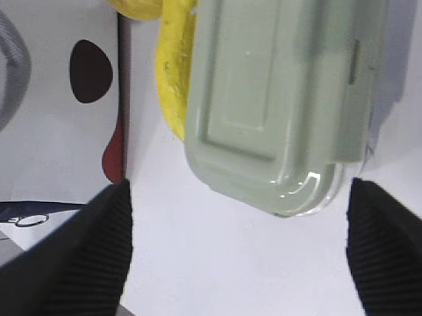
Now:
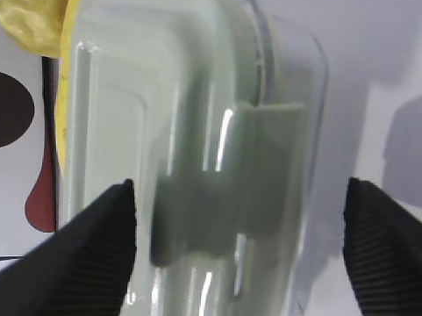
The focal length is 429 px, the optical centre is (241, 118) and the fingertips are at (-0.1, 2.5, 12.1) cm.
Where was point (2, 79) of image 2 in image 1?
[90, 48]
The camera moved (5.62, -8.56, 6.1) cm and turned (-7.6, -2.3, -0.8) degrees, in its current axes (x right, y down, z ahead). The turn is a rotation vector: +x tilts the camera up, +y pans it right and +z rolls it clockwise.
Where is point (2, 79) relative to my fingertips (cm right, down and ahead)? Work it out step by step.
Same point in image 1: (90, 48)
Lens distortion: small
Corrected for the turn = (90, 48) rotated by (7.6, 2.3, 0.8) degrees = (106, -13)
Disparity in x = 106 - 2 = 104 px
Pixels from centre = 106 - 241 = -135 px
Depth = (focal length * move right - pixels from centre * move ahead) / disparity = (429 * 5.62 - (-135) * 6.1) / 104 = (2410.98 - (-823.5)) / 104 = 3234.48 / 104 = 31.1 cm
Right of the camera ≈ -17.1 cm
Down from the camera ≈ -2.8 cm
Offset = (right, down, depth) - fingertips = (-17.1, -2.8, 31.1) - (-0.1, 2.5, 12.1) = (-17.0, -5.3, 19.0) cm
Between the fingers? no
